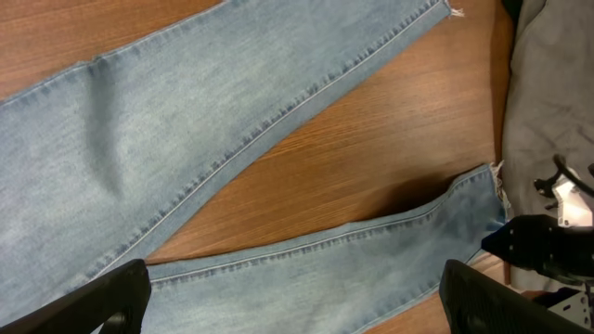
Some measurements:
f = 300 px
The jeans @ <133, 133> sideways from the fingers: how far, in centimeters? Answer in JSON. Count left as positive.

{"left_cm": 18.3}

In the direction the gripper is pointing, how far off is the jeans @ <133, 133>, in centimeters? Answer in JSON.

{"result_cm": 24.5}

